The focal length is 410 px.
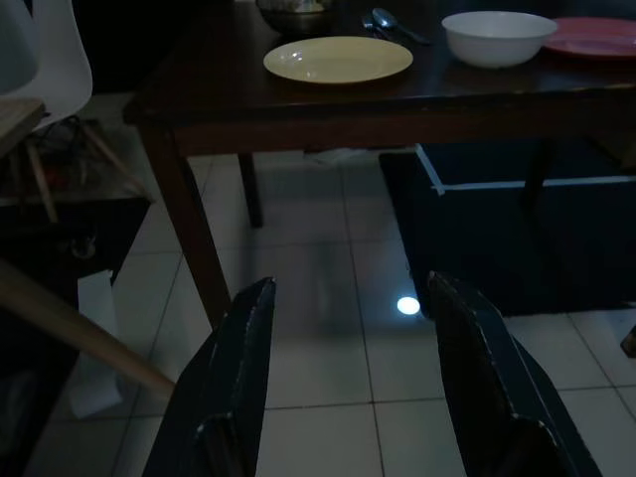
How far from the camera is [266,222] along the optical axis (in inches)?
52.29

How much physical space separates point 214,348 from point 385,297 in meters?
1.008

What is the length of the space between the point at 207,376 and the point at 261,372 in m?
0.018

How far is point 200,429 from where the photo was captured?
63 millimetres

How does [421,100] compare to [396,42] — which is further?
[396,42]

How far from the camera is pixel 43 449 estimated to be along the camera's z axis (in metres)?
0.822

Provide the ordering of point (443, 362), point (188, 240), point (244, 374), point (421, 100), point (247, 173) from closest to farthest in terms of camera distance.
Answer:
1. point (244, 374)
2. point (443, 362)
3. point (421, 100)
4. point (188, 240)
5. point (247, 173)

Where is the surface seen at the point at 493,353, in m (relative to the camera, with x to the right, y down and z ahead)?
(0.032, 0.022, 0.075)

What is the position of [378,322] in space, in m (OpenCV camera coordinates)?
(0.136, 0.212, 1.001)

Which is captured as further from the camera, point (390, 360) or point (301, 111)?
point (390, 360)

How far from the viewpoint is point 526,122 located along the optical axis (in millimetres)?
503

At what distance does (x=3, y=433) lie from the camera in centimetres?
82.4

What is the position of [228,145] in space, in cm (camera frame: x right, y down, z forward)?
(-12.0, -11.6, 51.3)

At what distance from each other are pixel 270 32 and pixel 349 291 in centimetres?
64.6

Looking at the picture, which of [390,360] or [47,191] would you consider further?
[47,191]

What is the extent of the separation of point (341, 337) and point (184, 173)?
588 mm

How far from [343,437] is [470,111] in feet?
2.141

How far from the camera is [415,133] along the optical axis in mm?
503

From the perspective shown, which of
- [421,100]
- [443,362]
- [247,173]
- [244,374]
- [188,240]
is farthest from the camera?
[247,173]

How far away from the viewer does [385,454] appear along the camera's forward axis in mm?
779

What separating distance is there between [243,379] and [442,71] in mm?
565

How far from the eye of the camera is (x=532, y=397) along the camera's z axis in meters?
0.068

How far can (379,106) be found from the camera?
0.479 metres
